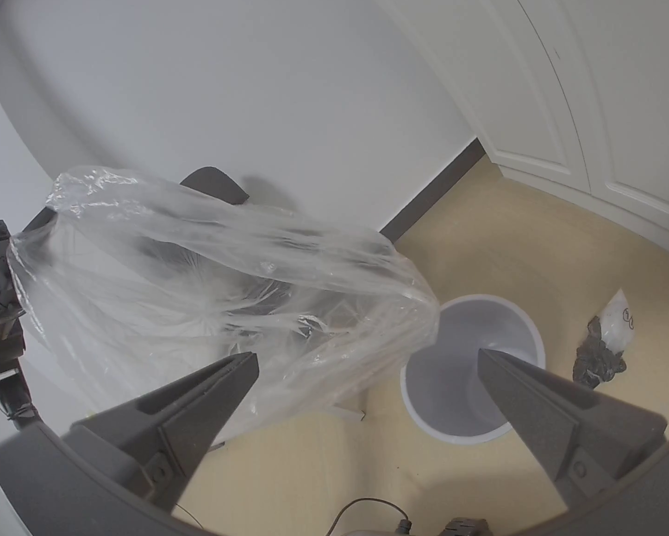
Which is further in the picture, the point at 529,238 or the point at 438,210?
the point at 438,210

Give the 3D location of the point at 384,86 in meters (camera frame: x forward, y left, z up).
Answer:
(0.698, -0.170, 0.649)

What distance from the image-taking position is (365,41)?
60.4 cm

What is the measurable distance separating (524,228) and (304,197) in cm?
77.5

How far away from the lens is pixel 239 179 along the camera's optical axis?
84.0 centimetres

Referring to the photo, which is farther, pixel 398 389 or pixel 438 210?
pixel 438 210

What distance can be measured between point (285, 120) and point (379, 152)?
1.224ft

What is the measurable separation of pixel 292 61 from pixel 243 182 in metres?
0.470

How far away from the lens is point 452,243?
775 millimetres

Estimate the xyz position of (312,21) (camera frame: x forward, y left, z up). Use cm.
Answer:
(55.5, 10.5, 82.0)

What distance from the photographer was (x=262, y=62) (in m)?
0.625

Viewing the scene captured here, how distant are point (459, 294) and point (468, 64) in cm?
61.9

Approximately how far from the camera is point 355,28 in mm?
574

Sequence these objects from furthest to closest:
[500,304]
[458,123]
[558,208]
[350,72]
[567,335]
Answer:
[458,123], [350,72], [558,208], [567,335], [500,304]

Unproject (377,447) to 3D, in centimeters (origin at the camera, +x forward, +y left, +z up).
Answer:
(57.3, -10.3, -49.5)

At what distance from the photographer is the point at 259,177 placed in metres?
0.845

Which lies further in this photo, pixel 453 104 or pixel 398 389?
pixel 453 104

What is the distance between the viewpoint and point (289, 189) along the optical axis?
88.1 centimetres

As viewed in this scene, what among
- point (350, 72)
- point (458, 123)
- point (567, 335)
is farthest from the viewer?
point (458, 123)

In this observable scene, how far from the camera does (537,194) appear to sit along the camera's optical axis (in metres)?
0.563

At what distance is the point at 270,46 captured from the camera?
1.955 feet

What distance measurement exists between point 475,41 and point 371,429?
995mm

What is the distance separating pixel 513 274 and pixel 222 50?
3.818 feet
